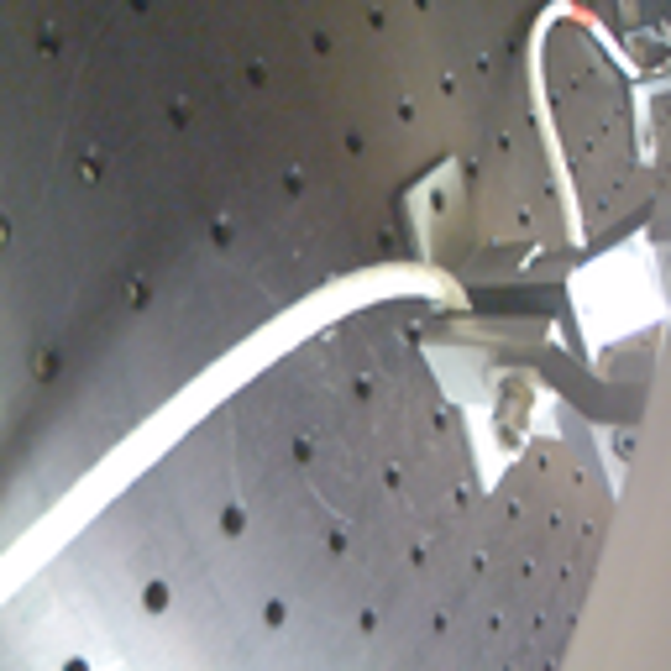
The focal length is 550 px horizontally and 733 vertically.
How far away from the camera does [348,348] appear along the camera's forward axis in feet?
0.51

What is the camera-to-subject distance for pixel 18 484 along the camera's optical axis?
10.1 cm

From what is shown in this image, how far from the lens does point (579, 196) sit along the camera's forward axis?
0.776 feet

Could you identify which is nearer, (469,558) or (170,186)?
(170,186)

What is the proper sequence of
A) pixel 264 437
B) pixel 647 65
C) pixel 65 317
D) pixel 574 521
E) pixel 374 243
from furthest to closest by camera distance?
pixel 647 65 > pixel 574 521 > pixel 374 243 > pixel 264 437 > pixel 65 317

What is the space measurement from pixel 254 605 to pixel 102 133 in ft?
0.31

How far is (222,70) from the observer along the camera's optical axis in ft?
0.43

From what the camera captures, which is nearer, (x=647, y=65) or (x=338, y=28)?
(x=338, y=28)

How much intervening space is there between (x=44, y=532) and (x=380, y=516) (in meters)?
0.10

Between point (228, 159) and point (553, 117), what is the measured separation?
0.16 m

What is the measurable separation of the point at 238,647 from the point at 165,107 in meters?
0.10

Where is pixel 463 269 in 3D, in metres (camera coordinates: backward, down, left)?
(-0.179, -0.016, -0.044)

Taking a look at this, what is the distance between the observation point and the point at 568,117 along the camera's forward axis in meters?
0.23

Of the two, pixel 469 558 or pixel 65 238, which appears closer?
pixel 65 238

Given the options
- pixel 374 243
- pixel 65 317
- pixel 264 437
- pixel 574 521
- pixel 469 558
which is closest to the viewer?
pixel 65 317

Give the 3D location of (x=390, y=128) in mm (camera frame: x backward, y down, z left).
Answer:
(-165, -48, -18)

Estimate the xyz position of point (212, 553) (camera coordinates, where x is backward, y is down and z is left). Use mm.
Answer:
(-128, 40, 29)

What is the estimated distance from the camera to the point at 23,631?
100mm

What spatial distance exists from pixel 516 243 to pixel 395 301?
0.04 metres

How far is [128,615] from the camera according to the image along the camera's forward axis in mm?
115

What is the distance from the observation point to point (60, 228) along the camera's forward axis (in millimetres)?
108

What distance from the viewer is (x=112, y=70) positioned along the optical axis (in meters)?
0.12

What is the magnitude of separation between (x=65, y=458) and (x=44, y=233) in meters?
0.04
